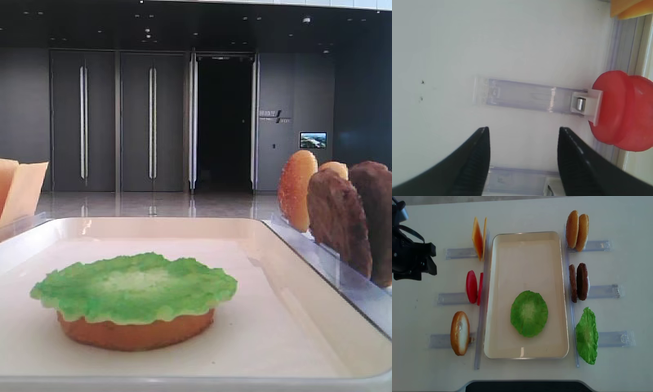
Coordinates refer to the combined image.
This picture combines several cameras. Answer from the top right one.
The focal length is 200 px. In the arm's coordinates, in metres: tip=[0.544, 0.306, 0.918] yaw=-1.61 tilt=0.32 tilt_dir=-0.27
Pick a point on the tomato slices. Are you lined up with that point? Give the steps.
Tomato slices: pixel (622, 110)
Spot straight below the gripper: (515, 104)
Error right in the picture ≈ 0.096 m
Error up in the picture ≈ 0.004 m
Picture right, in the arm's axes = (cos(yaw), sin(yaw)) = (cos(-1.61), sin(-1.61)) = (-0.039, -0.999)
Picture up, in the arm's axes = (-sin(yaw), cos(yaw)) = (0.999, -0.039)
Move = error right × picture right + error up × picture up = 0.096 × (-0.039, -0.999) + 0.004 × (0.999, -0.039) = (0.000, -0.096) m
Goal = tip + move = (0.544, 0.306) + (0.000, -0.096) = (0.544, 0.210) m
Length of the move = √(0.000² + (-0.096)²) = 0.096 m
Lined up (within 0.02 m)? 0.096 ≥ 0.02, so no
